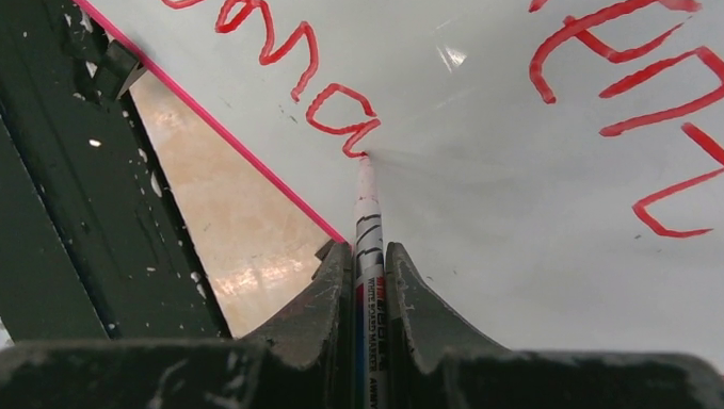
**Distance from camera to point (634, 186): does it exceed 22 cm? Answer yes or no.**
no

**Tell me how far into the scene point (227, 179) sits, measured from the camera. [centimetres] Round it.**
27 cm

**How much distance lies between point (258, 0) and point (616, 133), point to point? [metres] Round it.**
0.13 m

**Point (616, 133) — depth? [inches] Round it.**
5 in

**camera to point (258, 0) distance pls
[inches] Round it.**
6 in

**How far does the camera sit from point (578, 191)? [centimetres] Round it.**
15 cm

